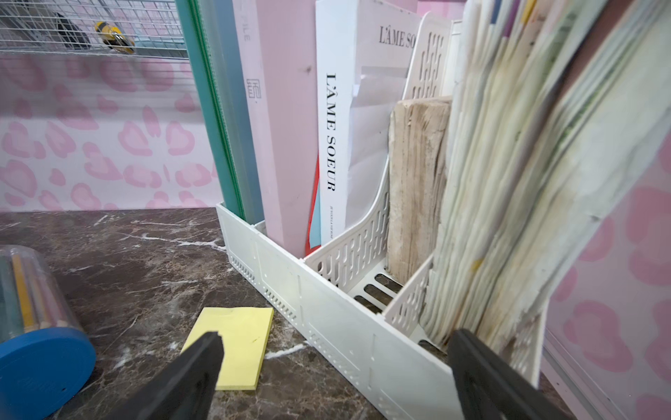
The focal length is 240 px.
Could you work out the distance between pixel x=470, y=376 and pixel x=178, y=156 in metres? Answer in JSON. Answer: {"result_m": 0.566}
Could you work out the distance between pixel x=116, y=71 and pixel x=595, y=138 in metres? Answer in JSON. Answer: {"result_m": 0.629}
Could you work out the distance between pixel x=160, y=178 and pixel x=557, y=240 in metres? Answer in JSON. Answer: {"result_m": 0.620}
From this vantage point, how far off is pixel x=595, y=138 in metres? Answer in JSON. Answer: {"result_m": 0.112}
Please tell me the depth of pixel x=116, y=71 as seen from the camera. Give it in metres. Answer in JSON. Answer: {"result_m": 0.419}
